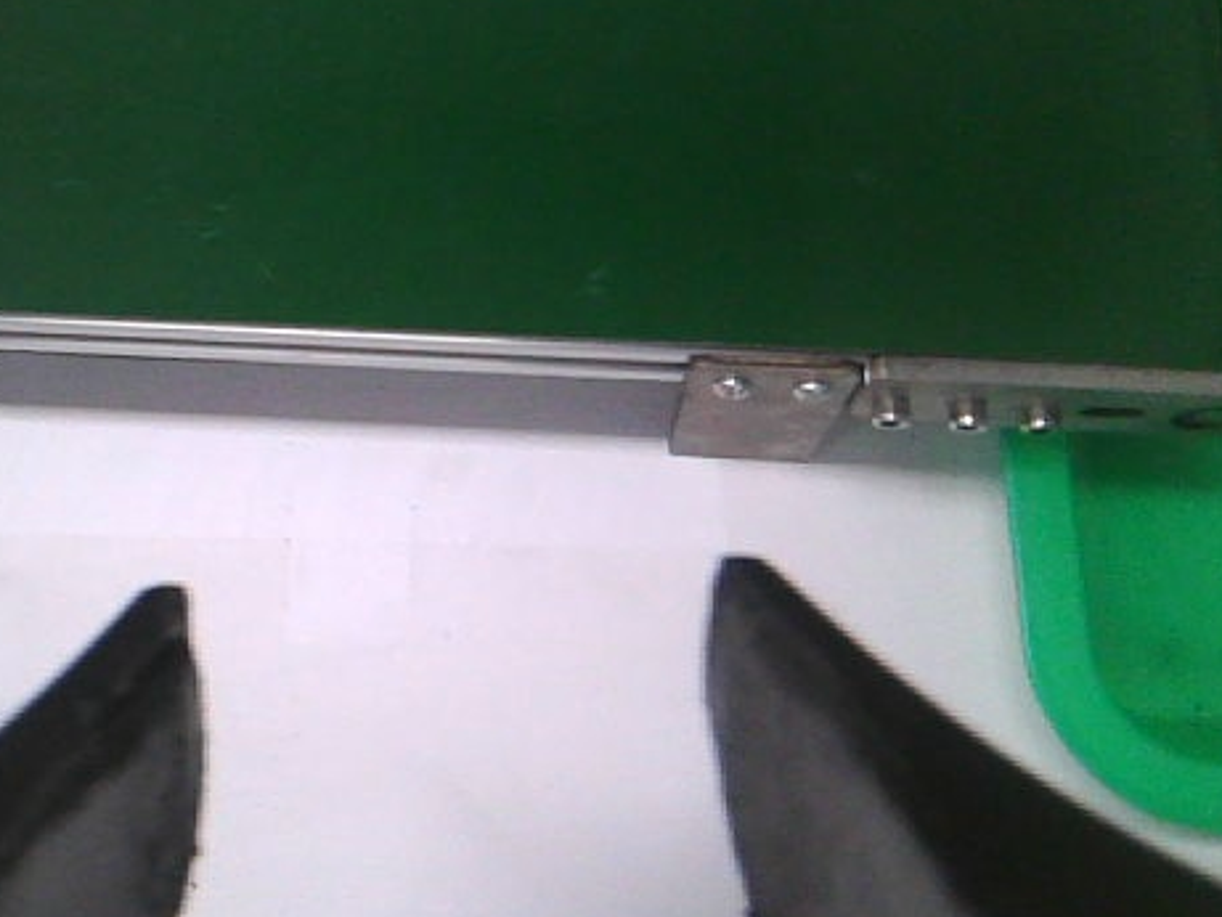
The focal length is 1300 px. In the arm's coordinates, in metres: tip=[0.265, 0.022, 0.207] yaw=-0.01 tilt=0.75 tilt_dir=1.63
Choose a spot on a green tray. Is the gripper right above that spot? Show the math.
Green tray: pixel (1157, 547)
Spot straight below the gripper: (532, 786)
Gap right in the picture ≈ 0.147 m
Gap up in the picture ≈ 0.049 m
Picture right, in the arm's axes = (cos(yaw), sin(yaw)) = (cos(-0.01), sin(-0.01)) = (1.000, -0.010)
Picture up, in the arm's axes = (-sin(yaw), cos(yaw)) = (0.010, 1.000)
Move = gap right * picture right + gap up * picture up = 0.147 * (1.000, -0.010) + 0.049 * (0.010, 1.000) = (0.147, 0.048) m
Goal = tip + move = (0.265, 0.022) + (0.147, 0.048) = (0.412, 0.070) m
Length of the move = sqrt(0.147^2 + 0.048^2) = 0.155 m
Lined up (within 0.02 m)? 0.155 >= 0.02, so no
